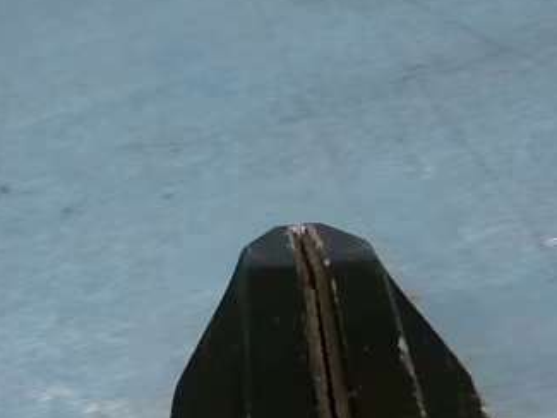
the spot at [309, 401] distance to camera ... 6.5 centimetres
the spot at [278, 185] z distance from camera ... 14.9 centimetres
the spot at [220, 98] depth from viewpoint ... 17.8 centimetres
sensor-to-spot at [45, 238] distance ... 15.5 centimetres
